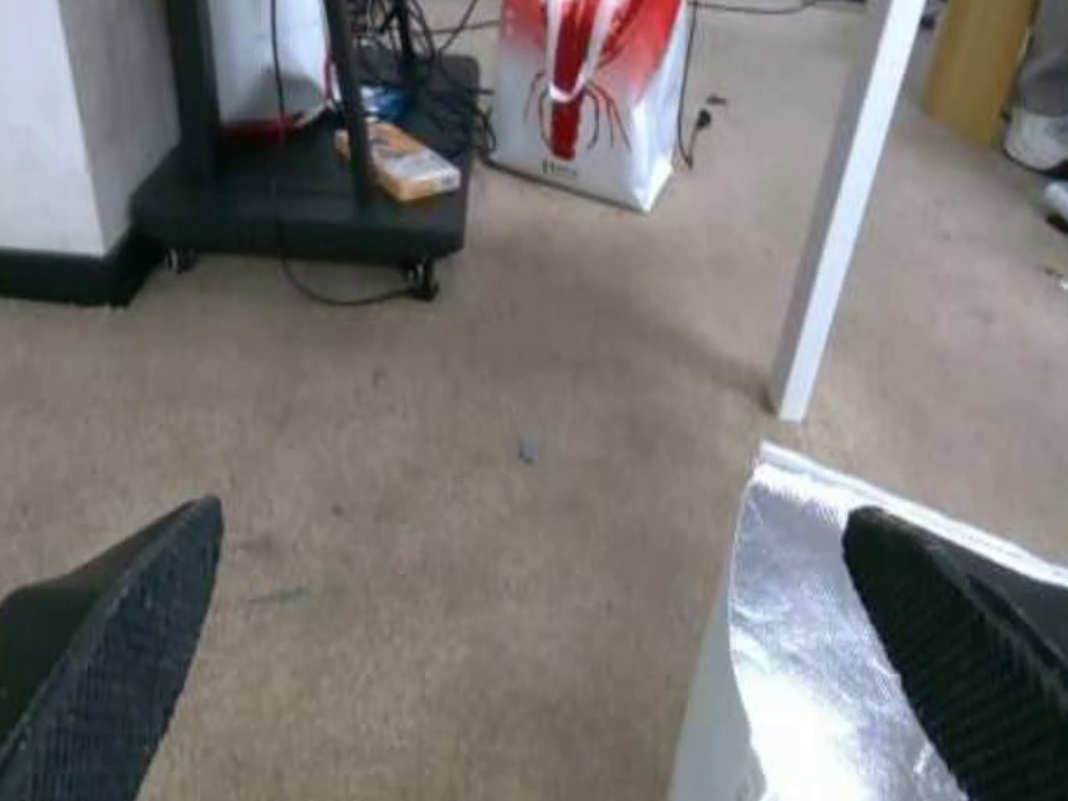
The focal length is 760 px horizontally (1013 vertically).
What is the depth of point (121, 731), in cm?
8.6
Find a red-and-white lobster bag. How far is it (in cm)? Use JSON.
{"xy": [588, 66], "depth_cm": 114.2}
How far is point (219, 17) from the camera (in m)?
0.95
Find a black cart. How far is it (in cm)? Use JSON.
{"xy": [308, 188], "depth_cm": 99.4}
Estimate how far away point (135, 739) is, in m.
0.09
